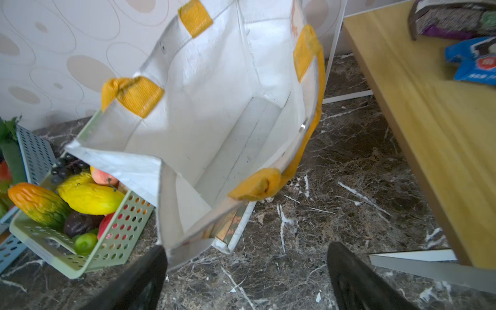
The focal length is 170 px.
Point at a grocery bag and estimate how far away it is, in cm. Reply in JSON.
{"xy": [200, 130], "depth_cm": 32.4}
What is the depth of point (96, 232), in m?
0.320
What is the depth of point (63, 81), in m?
0.459
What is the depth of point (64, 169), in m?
0.340
